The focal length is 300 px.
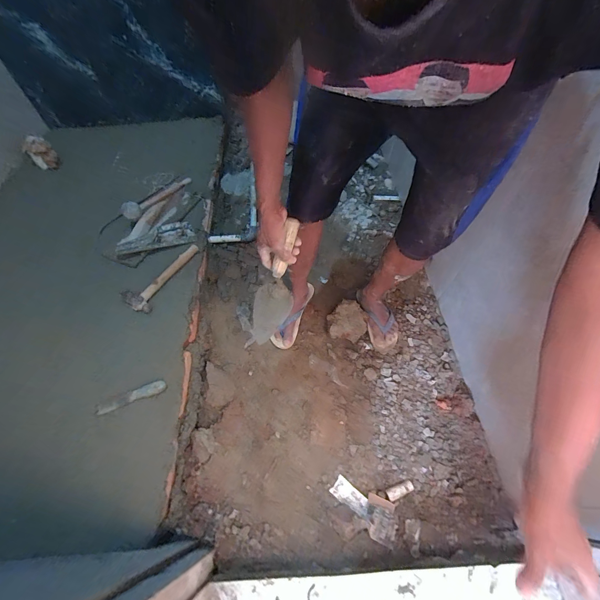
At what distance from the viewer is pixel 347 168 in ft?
1.951

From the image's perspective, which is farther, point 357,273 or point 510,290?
point 357,273

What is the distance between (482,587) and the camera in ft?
2.012

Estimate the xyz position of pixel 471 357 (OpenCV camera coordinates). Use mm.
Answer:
(486, 162, 866)

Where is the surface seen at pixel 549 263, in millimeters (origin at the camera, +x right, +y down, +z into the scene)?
(519, -76, 631)

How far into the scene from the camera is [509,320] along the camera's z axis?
72.5 centimetres

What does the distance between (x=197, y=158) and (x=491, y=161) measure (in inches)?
52.02

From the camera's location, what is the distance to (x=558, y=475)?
0.330 m

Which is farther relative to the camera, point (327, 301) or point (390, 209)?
point (390, 209)

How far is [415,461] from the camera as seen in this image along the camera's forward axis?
838 mm

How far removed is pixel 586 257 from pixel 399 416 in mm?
705

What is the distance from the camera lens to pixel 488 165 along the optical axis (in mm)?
561

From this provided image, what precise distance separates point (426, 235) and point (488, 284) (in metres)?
0.297

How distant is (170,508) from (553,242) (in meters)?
1.054

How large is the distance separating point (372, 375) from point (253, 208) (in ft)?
2.798

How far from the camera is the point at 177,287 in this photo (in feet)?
3.522

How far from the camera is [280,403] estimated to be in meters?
0.893

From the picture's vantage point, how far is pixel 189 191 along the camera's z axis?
4.214ft

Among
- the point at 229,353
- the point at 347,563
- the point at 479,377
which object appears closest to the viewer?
the point at 347,563

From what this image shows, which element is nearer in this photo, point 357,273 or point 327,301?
point 327,301

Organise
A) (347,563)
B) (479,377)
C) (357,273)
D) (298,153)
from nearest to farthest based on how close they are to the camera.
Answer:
(298,153)
(347,563)
(479,377)
(357,273)

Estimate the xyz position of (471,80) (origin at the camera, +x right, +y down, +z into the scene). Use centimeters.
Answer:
(15.5, -20.0, 26.9)

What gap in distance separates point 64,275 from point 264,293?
2.695 feet
